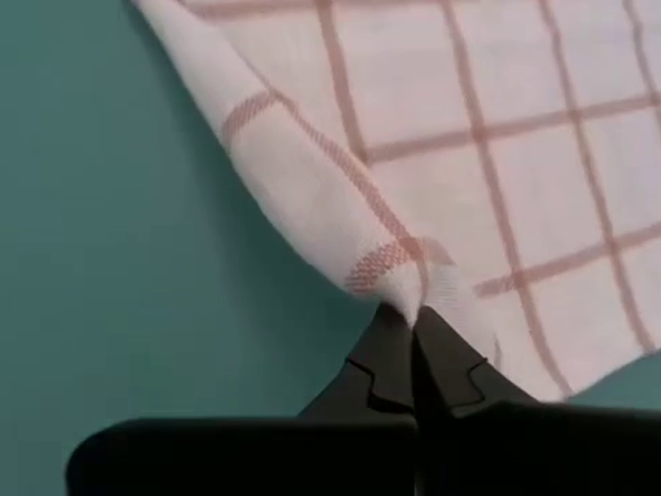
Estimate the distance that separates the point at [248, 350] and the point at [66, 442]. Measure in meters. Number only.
0.063

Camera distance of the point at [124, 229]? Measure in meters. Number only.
0.160

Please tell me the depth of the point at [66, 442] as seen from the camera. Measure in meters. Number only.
0.147

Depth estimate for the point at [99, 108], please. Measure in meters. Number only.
0.164

